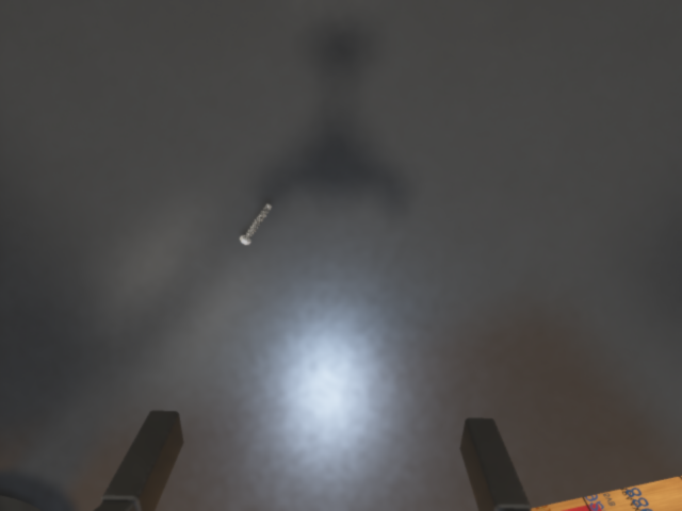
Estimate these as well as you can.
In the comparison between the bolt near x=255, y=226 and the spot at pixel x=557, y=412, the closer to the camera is the bolt near x=255, y=226.
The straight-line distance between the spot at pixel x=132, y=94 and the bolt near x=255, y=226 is 7.7 cm.
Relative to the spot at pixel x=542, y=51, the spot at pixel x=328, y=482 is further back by 11.1 cm.
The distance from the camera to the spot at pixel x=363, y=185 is 20.5 cm.
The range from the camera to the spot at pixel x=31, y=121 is 19.3 cm.
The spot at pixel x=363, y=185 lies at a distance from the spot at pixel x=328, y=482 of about 20.6 cm.
